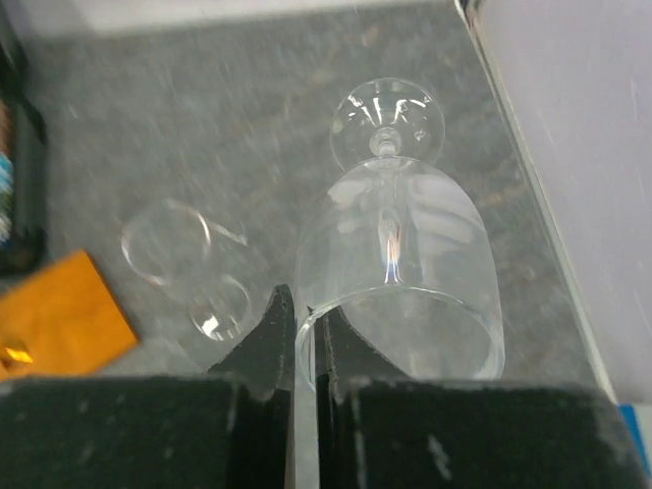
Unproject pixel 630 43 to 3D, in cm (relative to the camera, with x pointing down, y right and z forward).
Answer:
(-19.0, 28.7, 42.2)

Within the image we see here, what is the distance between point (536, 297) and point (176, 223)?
1.360 ft

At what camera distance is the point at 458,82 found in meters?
0.592

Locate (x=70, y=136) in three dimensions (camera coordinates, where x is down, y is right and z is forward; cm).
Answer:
(-13.4, -31.5, 53.1)

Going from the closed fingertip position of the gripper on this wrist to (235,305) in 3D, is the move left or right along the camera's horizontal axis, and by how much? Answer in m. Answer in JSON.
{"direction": "left", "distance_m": 0.091}

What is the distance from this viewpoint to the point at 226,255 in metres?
0.492

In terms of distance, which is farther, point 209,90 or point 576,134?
point 209,90

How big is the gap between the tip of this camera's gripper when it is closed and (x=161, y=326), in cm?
36.1

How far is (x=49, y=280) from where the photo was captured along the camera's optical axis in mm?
450

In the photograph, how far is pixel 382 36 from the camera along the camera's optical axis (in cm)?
61.2

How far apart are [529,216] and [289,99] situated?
0.329 meters

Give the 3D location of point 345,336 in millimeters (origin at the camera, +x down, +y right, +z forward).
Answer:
(21, 4, 98)

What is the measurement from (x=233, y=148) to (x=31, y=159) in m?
0.225

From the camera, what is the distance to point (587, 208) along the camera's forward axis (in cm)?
50.8

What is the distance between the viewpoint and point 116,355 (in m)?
0.432

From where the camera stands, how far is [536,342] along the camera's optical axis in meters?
0.479

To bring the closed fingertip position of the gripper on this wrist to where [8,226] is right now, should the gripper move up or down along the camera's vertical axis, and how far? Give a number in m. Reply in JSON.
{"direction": "up", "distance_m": 0.035}

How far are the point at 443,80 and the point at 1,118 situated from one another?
0.533 m

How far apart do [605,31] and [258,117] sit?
38.6 cm

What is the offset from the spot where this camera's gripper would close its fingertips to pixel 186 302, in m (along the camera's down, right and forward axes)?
(0.045, -0.144, 0.322)

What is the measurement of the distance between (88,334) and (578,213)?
55.7 cm

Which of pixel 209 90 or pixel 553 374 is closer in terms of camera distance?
pixel 553 374

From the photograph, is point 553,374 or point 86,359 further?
point 553,374

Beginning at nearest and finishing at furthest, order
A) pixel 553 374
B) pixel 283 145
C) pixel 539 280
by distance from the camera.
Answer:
pixel 553 374, pixel 539 280, pixel 283 145

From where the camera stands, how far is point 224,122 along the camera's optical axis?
0.550 m

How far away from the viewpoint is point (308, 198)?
52.1 centimetres

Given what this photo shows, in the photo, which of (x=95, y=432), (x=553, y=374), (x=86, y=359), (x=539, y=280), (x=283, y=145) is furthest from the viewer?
(x=283, y=145)
